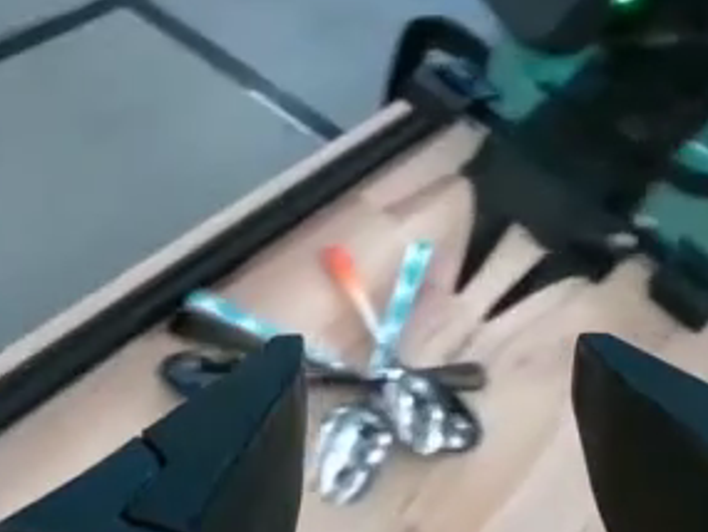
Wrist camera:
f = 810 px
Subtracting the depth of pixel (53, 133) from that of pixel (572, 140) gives -4.8 feet.
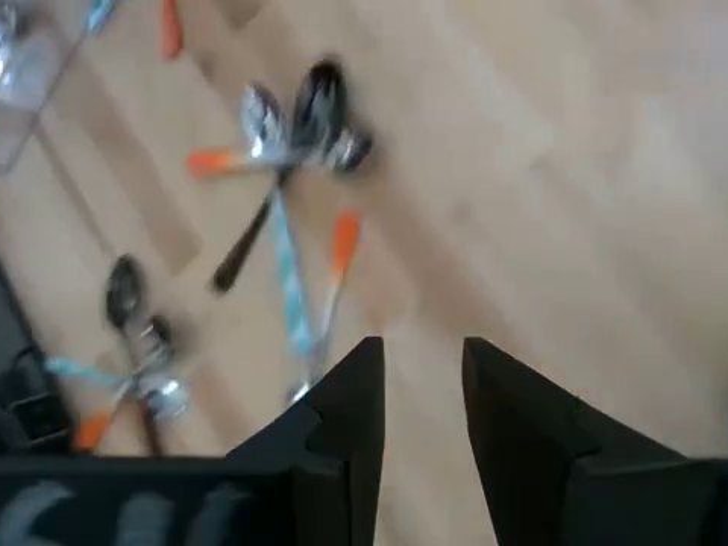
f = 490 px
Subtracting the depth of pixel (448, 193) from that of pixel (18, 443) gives 0.4 feet.
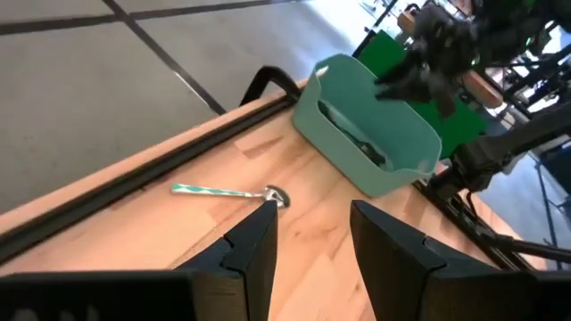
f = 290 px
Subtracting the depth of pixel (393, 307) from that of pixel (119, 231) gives 0.8 feet.
